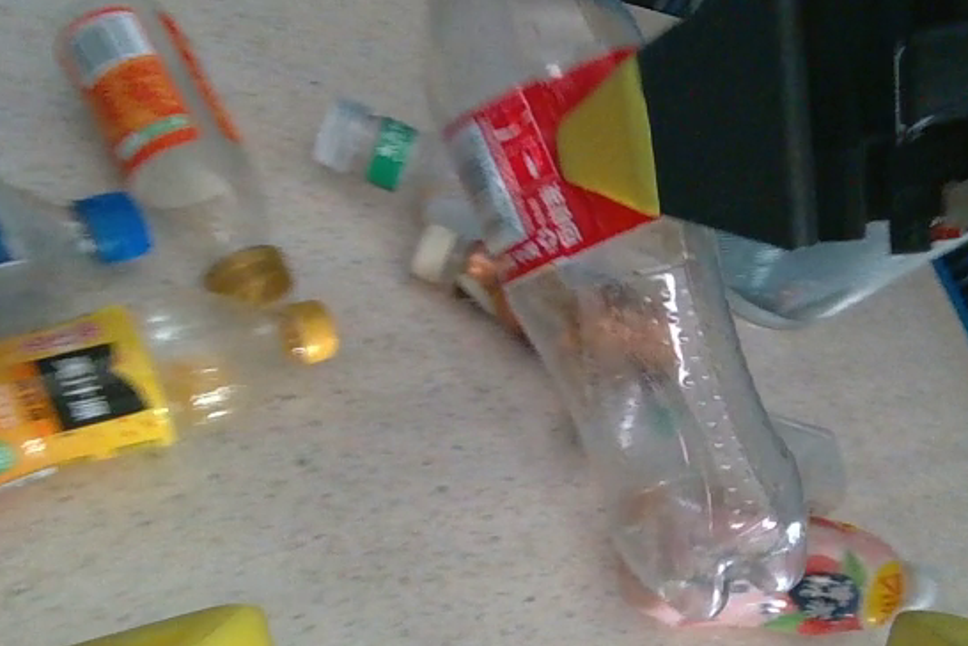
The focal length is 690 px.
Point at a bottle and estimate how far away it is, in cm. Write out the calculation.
Location: (626, 322)
Edge pixels: (517, 313), (714, 242)
Apparent span = √((714 − 517)² + (313 − 242)²) = 209 px
Real span ≈ 6.0 cm
Depth = focal length × real span / apparent span = 690 × 6.0 / 209 = 19.8 cm
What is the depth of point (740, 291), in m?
0.521
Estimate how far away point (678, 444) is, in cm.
21.0
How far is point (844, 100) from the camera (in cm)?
13.9
